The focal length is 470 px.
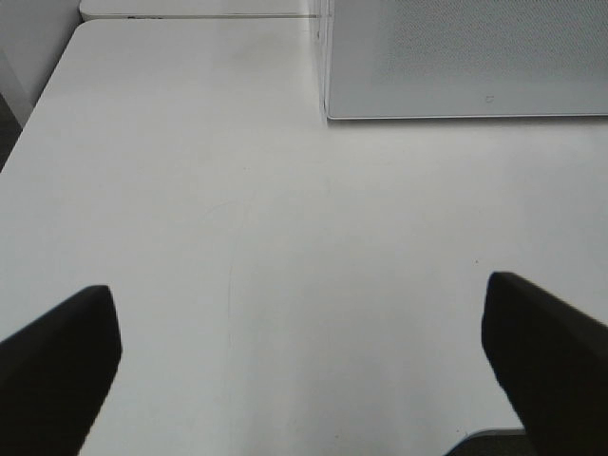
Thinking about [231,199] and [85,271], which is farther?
[231,199]

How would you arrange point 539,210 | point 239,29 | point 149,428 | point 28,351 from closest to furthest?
point 28,351 → point 149,428 → point 539,210 → point 239,29

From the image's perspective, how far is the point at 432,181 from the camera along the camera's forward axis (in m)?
0.486

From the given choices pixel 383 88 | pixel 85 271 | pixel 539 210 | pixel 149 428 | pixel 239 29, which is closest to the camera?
pixel 149 428

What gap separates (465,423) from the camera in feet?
1.100

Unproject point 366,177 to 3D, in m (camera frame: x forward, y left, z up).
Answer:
(0.492, -0.067, 0.032)

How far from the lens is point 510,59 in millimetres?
482

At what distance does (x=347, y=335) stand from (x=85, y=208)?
0.284 metres

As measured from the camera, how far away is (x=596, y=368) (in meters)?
0.081

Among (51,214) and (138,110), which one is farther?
(138,110)

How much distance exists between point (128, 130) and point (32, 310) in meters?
0.231

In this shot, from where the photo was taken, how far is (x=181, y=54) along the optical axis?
64.6 cm

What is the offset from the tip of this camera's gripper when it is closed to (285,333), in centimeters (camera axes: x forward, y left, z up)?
(25.8, 1.3, -7.1)

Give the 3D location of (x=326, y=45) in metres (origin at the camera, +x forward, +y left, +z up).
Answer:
(0.483, -0.025, 0.166)

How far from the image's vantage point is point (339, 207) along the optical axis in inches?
18.33

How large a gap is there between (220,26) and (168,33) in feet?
0.249

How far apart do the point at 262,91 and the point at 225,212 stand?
199mm

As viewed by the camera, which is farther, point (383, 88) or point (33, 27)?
point (33, 27)

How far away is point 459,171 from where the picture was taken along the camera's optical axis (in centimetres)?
49.5

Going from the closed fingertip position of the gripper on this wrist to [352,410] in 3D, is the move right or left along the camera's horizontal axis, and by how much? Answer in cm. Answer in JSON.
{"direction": "right", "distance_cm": 3.7}

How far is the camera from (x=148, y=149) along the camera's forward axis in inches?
20.60

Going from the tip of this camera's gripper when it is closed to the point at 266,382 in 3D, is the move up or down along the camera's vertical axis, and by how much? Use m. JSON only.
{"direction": "down", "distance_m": 0.100}

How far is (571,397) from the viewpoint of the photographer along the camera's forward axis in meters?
0.088

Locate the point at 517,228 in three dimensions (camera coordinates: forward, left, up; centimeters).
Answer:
(44.6, -20.3, -2.0)

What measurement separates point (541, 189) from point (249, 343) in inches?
12.88

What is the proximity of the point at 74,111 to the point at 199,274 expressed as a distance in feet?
0.963

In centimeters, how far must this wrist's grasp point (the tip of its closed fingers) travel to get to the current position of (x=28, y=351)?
6.1
